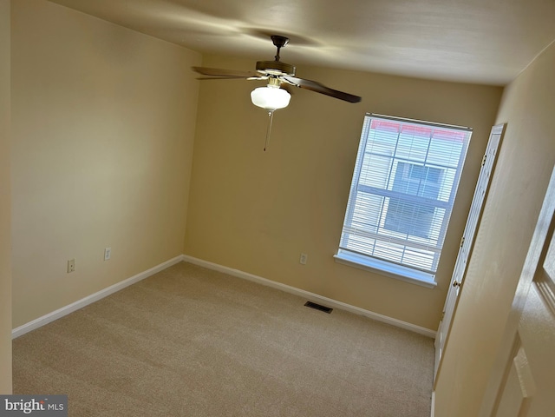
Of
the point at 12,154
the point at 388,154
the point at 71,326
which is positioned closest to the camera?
the point at 12,154

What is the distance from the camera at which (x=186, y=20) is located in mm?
2525

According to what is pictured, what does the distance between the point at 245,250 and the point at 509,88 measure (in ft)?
9.94

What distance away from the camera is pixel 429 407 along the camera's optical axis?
287 centimetres

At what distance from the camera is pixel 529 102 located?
2.00 metres

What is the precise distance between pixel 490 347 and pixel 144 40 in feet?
11.4

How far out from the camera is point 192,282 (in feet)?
14.3

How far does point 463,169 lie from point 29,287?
3781 mm

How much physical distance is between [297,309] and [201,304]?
0.98 m

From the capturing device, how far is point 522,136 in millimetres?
1956

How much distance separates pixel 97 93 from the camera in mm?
3170

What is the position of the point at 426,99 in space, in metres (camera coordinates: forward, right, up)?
(3.59, 1.37, 1.00)

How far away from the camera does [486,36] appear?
180 cm

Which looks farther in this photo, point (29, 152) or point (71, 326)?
point (71, 326)

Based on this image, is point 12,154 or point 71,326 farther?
point 71,326

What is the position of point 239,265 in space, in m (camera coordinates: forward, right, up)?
(4.65, -0.45, -0.68)

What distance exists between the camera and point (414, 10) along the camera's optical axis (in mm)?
1565

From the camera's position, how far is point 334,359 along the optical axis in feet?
10.9

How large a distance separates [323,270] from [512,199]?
2647 mm

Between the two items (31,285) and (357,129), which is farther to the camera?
(357,129)

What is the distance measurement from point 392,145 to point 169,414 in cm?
295

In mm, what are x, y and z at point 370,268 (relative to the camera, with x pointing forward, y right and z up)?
(4043, 966, -625)

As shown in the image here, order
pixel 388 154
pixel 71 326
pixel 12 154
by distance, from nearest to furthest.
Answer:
pixel 12 154
pixel 71 326
pixel 388 154
